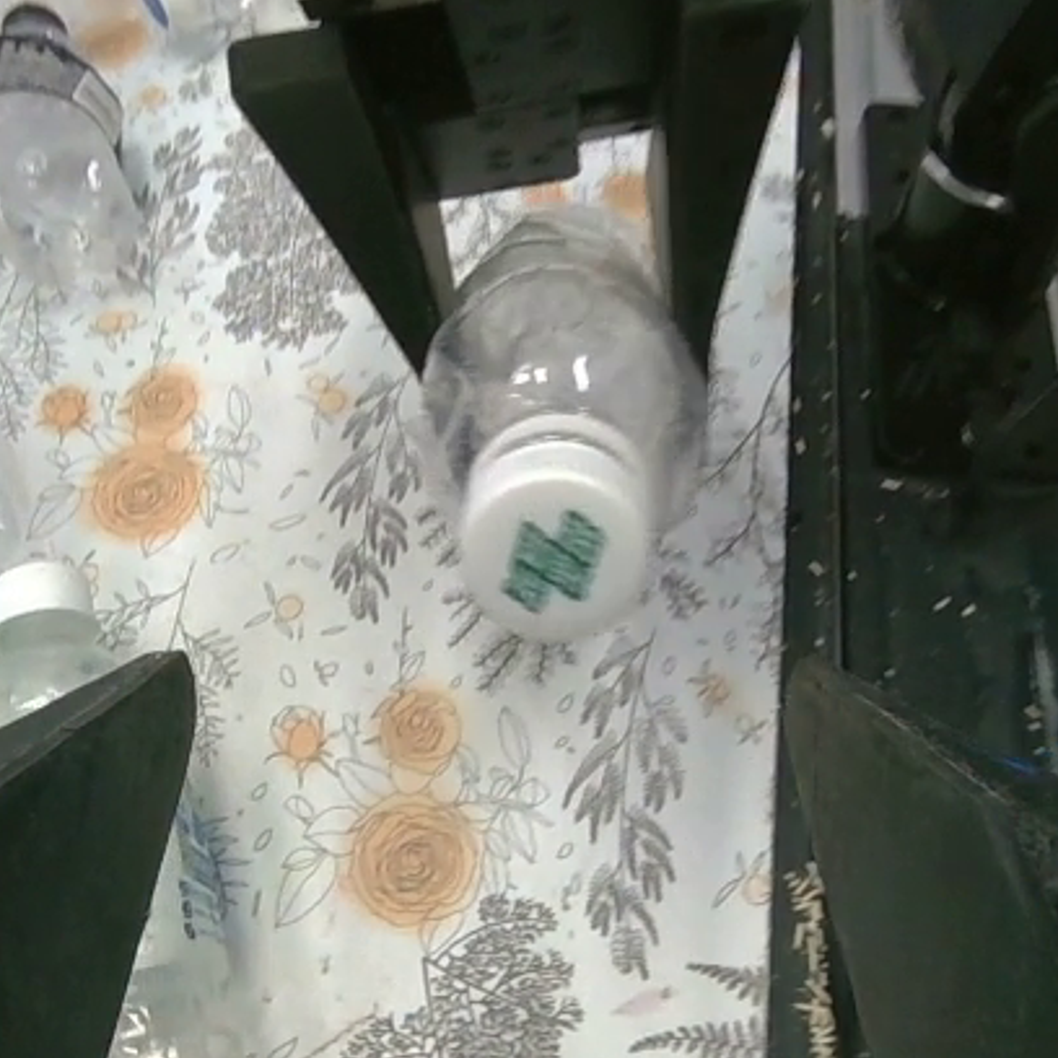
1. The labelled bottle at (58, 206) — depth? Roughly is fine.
Maybe 0.39 m.
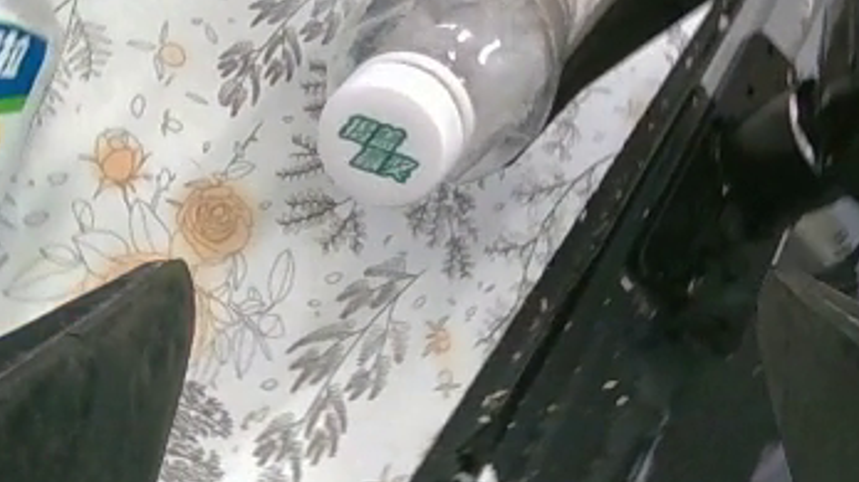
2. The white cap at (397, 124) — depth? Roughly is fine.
Maybe 0.20 m.
